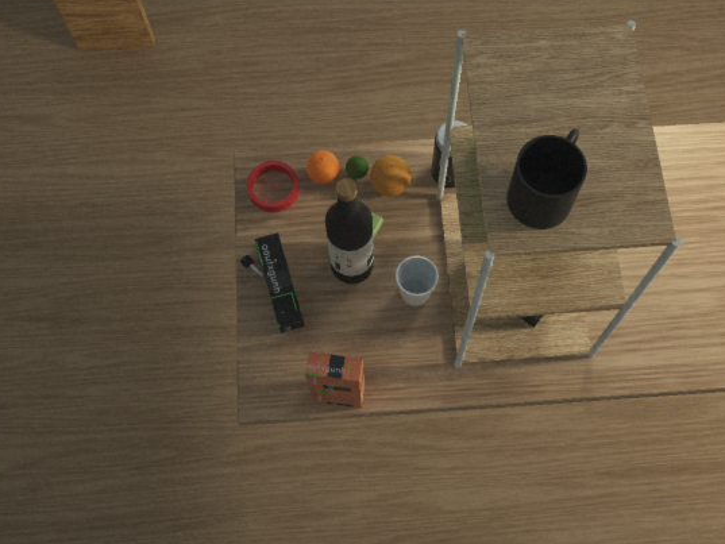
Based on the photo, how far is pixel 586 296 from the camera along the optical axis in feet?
4.368

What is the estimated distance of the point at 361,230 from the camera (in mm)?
1431

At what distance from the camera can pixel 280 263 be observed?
1588 millimetres

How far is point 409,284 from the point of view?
160.7 cm

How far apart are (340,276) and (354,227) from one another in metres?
0.188

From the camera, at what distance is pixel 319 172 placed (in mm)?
1642

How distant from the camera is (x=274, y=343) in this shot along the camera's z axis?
1.576 meters

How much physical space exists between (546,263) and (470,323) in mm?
147

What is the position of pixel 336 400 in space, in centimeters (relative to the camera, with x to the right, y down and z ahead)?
(-4.2, 21.1, 150.2)

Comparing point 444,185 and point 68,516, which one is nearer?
point 444,185

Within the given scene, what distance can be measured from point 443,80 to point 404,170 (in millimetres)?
1331

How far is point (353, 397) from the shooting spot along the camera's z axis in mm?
1469

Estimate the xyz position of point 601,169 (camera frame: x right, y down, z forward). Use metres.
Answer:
(0.300, -0.129, 1.139)

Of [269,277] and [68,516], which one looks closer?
[269,277]

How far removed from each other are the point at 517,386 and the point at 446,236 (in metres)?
0.296

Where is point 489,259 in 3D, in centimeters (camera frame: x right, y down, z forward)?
(15.4, -1.5, 110.0)

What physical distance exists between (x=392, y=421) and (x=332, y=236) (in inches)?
44.84

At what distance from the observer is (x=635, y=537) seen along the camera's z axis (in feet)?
7.717

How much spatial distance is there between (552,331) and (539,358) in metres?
0.053

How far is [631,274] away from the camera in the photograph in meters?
1.610
